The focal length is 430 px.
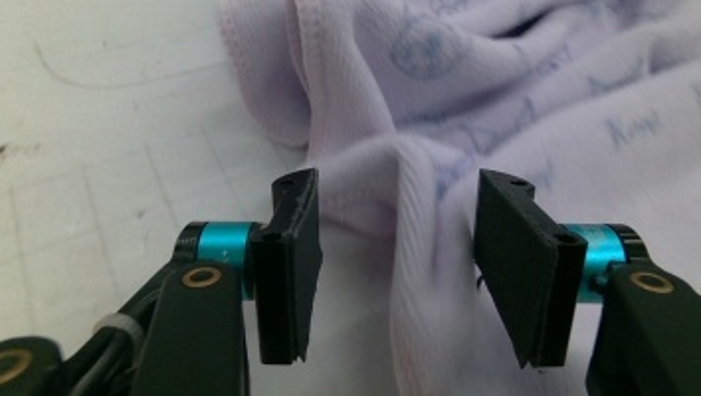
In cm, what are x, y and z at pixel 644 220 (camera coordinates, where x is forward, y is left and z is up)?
(14.7, -10.2, -0.8)

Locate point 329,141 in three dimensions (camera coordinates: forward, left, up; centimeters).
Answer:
(12.2, 0.6, 1.6)

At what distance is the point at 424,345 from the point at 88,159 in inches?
4.76

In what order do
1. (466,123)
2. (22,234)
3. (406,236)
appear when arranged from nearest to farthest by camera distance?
(406,236) < (22,234) < (466,123)

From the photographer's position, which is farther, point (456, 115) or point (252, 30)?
point (456, 115)

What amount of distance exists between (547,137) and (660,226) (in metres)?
0.049

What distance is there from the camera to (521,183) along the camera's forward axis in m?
0.094

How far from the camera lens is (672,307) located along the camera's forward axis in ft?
0.203

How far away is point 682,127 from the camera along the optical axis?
0.169m

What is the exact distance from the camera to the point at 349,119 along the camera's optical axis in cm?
11.7

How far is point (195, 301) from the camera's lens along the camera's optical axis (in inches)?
2.48

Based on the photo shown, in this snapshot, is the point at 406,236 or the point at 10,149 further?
the point at 10,149

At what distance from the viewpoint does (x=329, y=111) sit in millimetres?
120

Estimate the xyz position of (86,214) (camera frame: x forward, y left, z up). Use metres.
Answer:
(0.129, 0.079, -0.005)

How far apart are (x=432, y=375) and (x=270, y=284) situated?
3.9cm

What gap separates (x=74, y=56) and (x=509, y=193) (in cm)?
16.9

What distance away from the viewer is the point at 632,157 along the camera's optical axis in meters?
0.159

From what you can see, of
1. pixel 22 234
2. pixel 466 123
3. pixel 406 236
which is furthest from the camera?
pixel 466 123

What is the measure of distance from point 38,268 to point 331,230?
0.265 feet

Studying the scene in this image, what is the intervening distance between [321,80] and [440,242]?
0.176ft

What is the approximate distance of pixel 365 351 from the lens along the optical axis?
11.7cm

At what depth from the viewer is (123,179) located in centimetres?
13.8

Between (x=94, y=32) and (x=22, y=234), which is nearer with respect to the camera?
(x=22, y=234)
